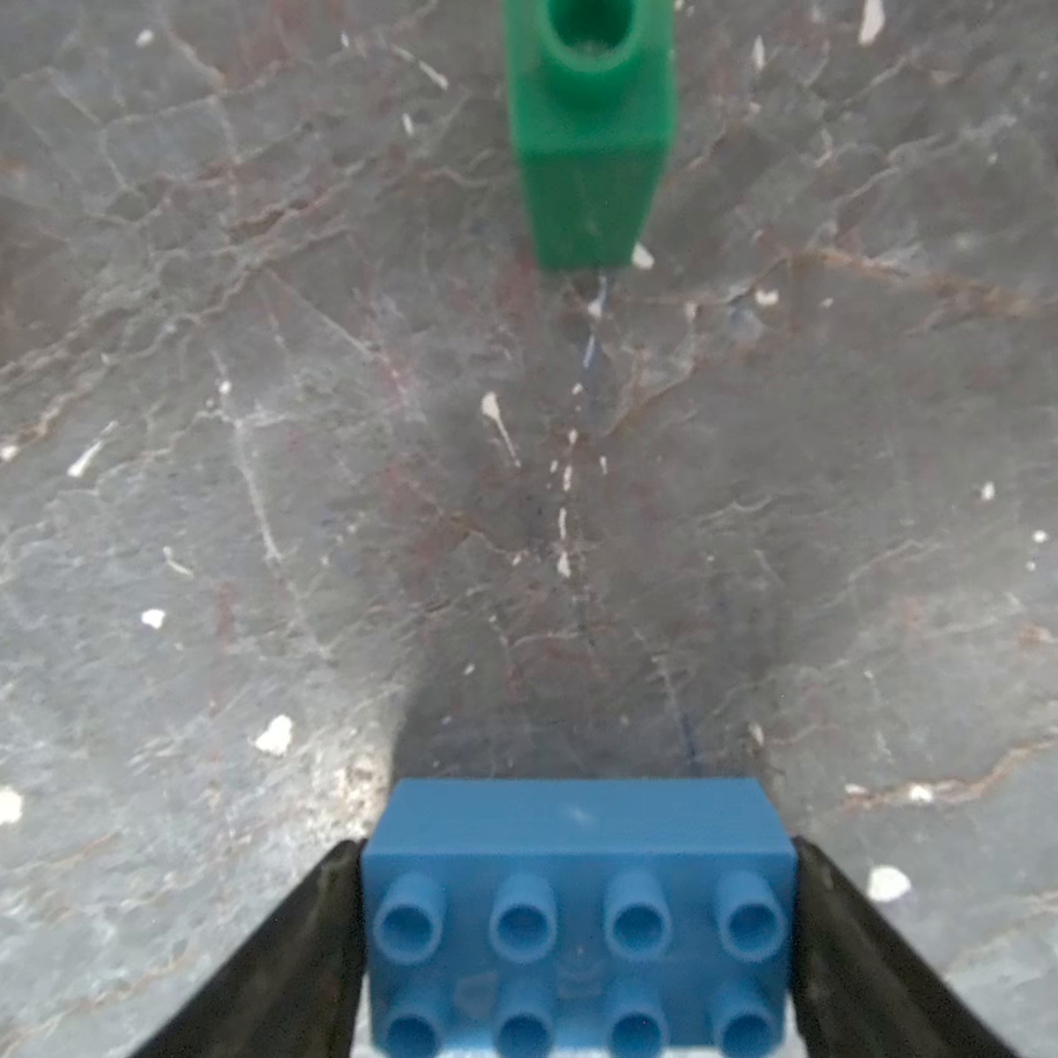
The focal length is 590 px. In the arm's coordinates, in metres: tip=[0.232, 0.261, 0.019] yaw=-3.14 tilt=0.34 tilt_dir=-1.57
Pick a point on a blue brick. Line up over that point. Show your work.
Blue brick: pixel (578, 918)
Spot straight below the gripper: (588, 867)
Gap right in the image ≈ -0.002 m
Gap up in the image ≈ 0.001 m
Image right, in the arm's axes = (cos(yaw), sin(yaw)) = (cos(-3.14), sin(-3.14)) = (-1.000, -0.002)
Image up, in the arm's axes = (-sin(yaw), cos(yaw)) = (0.002, -1.000)
Move = gap right * image right + gap up * image up = -0.002 * (-1.000, -0.002) + 0.001 * (0.002, -1.000) = (0.002, -0.001) m
New position = tip + move = (0.232, 0.261) + (0.002, -0.001) = (0.234, 0.260) m
Distance to move = sqrt(0.002^2 + (-0.001)^2) = 0.002 m
Lined up before moving (within 0.02 m)? 0.002 < 0.02, so yes
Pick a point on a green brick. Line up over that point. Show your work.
Green brick: pixel (596, 139)
Spot straight below the gripper: (588, 867)
Gap right in the image ≈ -0.001 m
Gap up in the image ≈ 0.088 m
Image right, in the arm's axes = (cos(yaw), sin(yaw)) = (cos(-3.14), sin(-3.14)) = (-1.000, -0.002)
Image up, in the arm's axes = (-sin(yaw), cos(yaw)) = (0.002, -1.000)
Move = gap right * image right + gap up * image up = -0.001 * (-1.000, -0.002) + 0.088 * (0.002, -1.000) = (0.001, -0.088) m
New position = tip + move = (0.232, 0.261) + (0.001, -0.088) = (0.233, 0.173) m
Distance to move = sqrt(0.001^2 + (-0.088)^2) = 0.088 m
Lined up before moving (within 0.02 m)? 0.088 >= 0.02, so no
